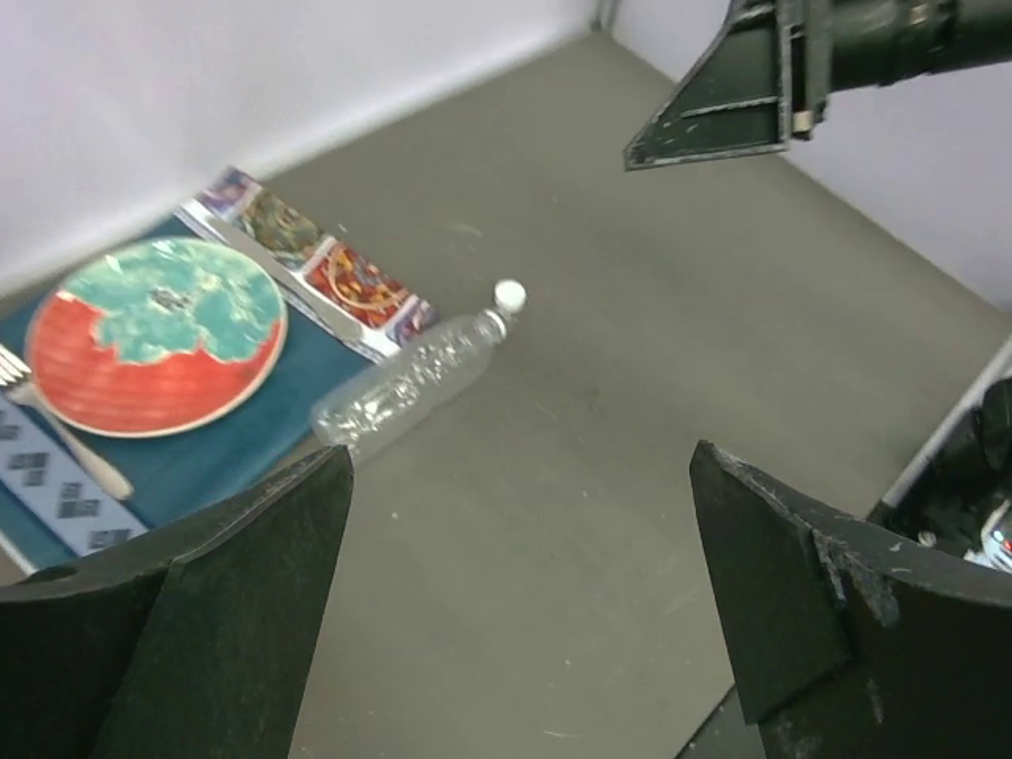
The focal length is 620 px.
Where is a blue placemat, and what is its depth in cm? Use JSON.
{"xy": [184, 473], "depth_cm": 52.3}
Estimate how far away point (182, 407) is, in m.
0.54
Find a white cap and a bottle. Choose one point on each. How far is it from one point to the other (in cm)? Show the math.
White cap: at (511, 296), depth ≈ 64.7 cm
Bottle: at (367, 411), depth ≈ 52.2 cm
Offset in the image plane ≈ 16.6 cm
Depth offset = 64.7 - 52.2 = 12.5 cm
Distance = √(offset in the image plane² + depth offset²) = √(16.6² + 12.5²) = 20.8 cm
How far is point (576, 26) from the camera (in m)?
0.95
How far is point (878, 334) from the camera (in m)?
0.70
